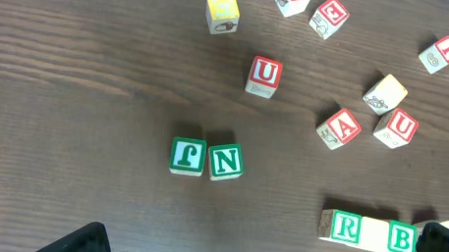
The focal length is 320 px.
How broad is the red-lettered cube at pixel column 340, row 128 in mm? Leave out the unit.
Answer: 39
